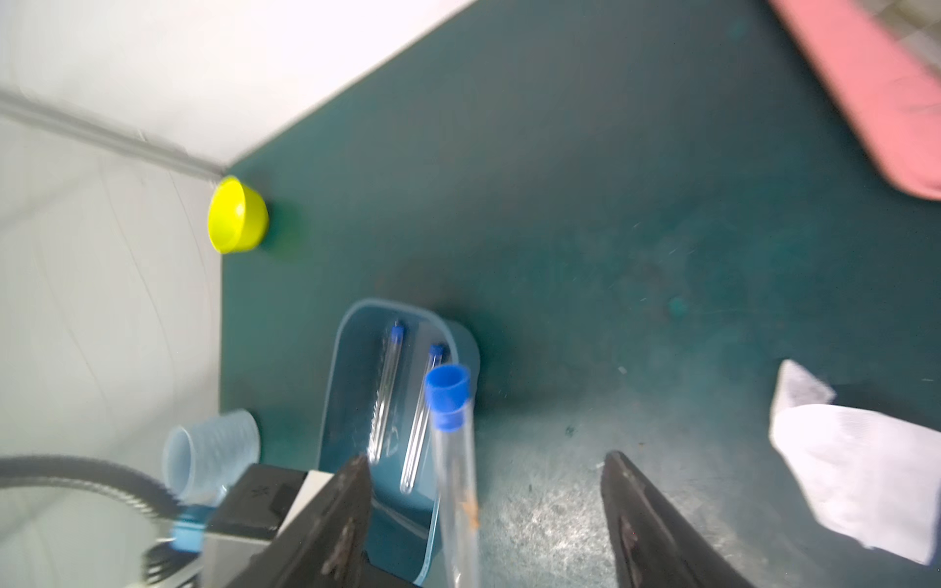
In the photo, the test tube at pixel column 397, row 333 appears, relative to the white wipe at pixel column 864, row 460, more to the left.
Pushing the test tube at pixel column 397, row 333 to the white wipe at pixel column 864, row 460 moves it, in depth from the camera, closer
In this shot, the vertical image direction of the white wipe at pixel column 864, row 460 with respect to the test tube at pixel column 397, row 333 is down.
